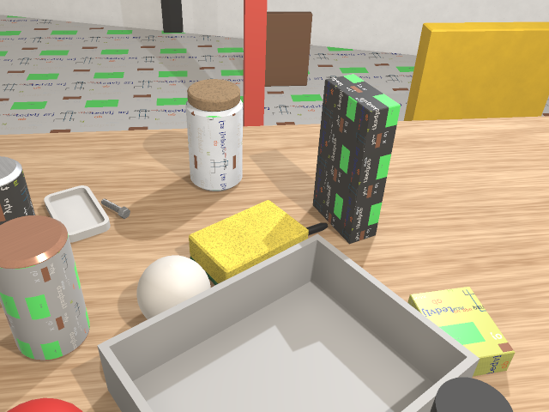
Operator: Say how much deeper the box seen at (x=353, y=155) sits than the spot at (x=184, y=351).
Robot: ~8.0 centimeters
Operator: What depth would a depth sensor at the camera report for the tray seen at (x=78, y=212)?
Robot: ~66.9 centimeters
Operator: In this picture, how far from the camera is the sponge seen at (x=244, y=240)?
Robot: ~58.6 centimeters
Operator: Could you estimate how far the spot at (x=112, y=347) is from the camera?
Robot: ~44.2 centimeters
